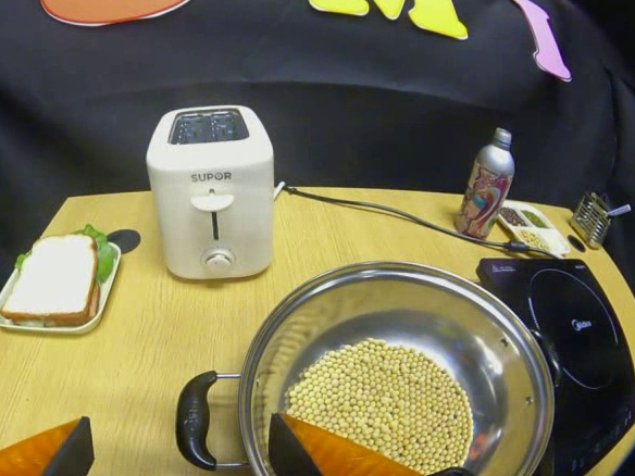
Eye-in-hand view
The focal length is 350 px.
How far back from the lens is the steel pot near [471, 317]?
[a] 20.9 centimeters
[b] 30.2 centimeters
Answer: b
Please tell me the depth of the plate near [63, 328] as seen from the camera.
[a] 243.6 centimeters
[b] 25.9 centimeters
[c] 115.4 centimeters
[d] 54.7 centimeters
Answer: b
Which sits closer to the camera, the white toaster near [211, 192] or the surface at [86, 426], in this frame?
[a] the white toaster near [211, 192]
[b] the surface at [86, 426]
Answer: b
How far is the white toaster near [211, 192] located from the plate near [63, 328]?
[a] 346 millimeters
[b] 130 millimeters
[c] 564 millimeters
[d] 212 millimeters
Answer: d
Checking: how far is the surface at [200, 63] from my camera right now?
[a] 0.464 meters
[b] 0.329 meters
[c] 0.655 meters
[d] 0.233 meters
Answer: a
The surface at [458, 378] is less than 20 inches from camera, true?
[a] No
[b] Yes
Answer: b
